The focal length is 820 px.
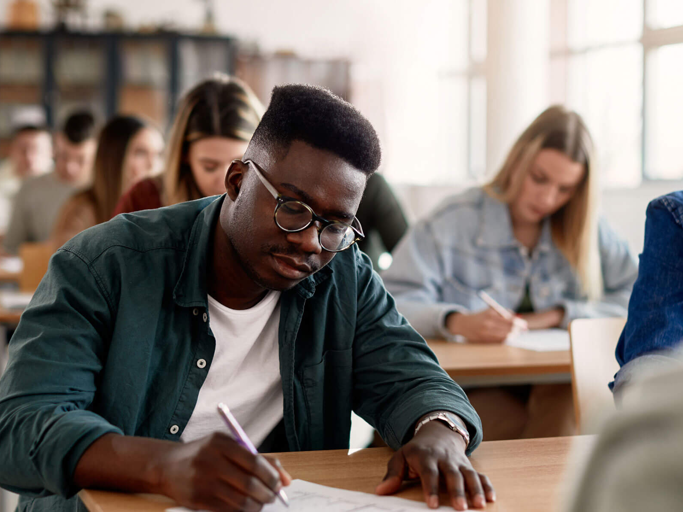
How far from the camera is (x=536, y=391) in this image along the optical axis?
233 centimetres

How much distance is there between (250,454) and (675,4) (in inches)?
198

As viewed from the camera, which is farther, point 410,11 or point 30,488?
point 410,11

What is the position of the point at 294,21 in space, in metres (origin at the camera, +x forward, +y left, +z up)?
(8.28, 0.48, 2.37)

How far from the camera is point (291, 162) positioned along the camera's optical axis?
118cm

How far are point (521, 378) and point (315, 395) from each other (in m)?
0.78

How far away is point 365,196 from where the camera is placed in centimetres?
315

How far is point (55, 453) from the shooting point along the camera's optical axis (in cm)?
96

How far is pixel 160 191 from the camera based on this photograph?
2.51 meters

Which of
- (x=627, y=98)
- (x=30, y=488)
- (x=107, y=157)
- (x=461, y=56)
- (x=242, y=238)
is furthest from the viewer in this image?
(x=461, y=56)

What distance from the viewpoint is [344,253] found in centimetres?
143

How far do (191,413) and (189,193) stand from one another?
1.26 metres

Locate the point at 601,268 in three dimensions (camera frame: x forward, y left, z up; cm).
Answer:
(267, -85, -4)

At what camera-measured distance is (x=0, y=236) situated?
5039mm

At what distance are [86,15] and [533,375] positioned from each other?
717cm

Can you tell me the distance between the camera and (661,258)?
4.90 feet

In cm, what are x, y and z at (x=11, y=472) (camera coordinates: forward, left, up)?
(102, 41, -27)

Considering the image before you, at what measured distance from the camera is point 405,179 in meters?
8.09

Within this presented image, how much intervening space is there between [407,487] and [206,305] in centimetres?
43

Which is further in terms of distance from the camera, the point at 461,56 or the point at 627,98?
the point at 461,56

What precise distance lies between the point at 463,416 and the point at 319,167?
1.38 ft

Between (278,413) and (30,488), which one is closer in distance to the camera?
(30,488)

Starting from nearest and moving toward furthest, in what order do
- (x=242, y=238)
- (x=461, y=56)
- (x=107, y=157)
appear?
(x=242, y=238) → (x=107, y=157) → (x=461, y=56)
